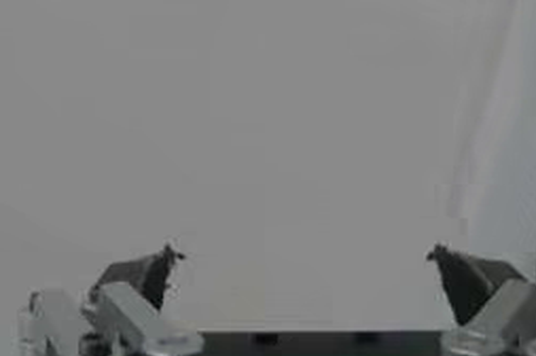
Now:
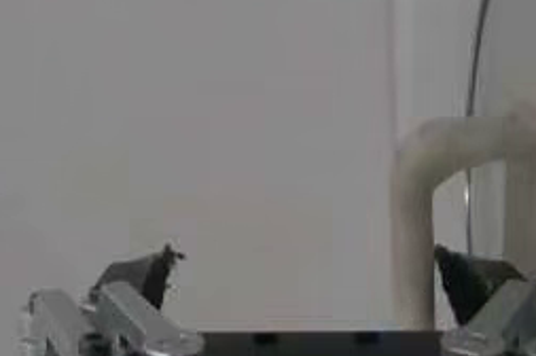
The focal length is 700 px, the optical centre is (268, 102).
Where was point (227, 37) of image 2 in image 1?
[331, 105]
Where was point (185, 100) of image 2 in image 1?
[279, 146]
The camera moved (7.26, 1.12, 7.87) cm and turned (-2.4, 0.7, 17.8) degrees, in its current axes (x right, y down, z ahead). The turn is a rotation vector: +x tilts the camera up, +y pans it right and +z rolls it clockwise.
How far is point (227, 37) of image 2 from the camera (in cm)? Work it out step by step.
Same point in image 1: (331, 105)
Lens distortion: small
Without the rotation = (331, 105) rotated by (2.4, -0.7, -17.8) degrees = (316, 58)
Shift in x = 316 - 227 = 89 px
Pixels from centre = 316 - 268 = 48 px
Depth = (focal length * move right - pixels from centre * move ahead) / shift = (700 * 7.26 - 48 * 7.87) / 89 = (5082 - 377.76) / 89 = 4704.24 / 89 = 52.9 cm
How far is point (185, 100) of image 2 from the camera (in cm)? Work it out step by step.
Same point in image 1: (279, 146)
Lens distortion: small
Without the rotation = (279, 146) rotated by (2.4, -0.7, -17.8) degrees = (279, 113)
Shift in x = 279 - 185 = 94 px
Pixels from centre = 279 - 268 = 11 px
Depth = (focal length * move right - pixels from centre * move ahead) / shift = (700 * 7.26 - 11 * 7.87) / 94 = (5082 - 86.57) / 94 = 4995.43 / 94 = 53.1 cm
